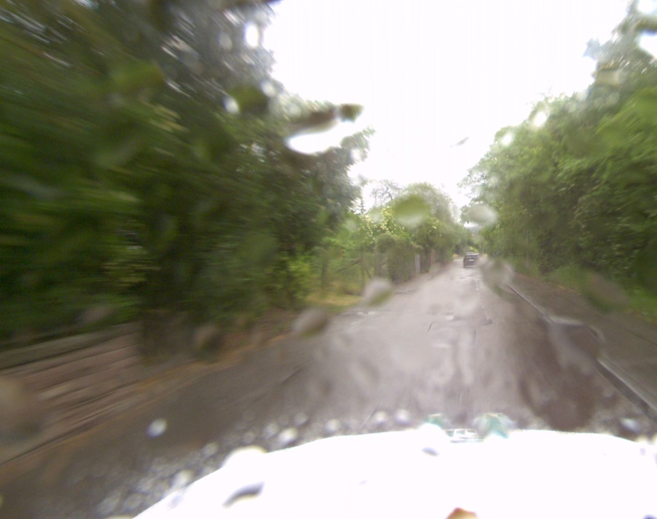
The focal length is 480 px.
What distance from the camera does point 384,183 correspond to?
179 ft

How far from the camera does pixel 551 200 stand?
509 inches

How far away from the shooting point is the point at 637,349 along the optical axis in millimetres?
5418

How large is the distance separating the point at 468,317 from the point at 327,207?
4563mm

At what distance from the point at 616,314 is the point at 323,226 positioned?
752cm

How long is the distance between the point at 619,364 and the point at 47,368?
551 centimetres

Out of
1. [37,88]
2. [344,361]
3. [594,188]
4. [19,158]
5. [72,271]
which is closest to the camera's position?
[19,158]

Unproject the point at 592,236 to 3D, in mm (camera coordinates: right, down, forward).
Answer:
(6840, -587, 11125)

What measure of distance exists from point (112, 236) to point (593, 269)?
12898 millimetres

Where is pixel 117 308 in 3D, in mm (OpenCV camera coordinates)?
(-1847, 449, 5168)

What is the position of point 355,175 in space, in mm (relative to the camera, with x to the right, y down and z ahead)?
(793, -2159, 12569)

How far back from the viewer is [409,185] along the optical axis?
173 feet

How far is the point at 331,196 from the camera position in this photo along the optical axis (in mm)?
12096

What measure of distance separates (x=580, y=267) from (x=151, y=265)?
1209 cm

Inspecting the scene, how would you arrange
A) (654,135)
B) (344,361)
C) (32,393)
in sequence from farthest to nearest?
(344,361), (654,135), (32,393)

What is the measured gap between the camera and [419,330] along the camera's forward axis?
9.01 m

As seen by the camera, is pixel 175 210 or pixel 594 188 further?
pixel 594 188

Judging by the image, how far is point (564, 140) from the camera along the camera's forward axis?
10.6 m

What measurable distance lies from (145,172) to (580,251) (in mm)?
13116

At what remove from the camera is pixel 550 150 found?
1344 centimetres

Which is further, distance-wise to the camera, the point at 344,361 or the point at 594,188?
the point at 594,188

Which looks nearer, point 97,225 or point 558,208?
point 97,225

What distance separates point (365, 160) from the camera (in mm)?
12519
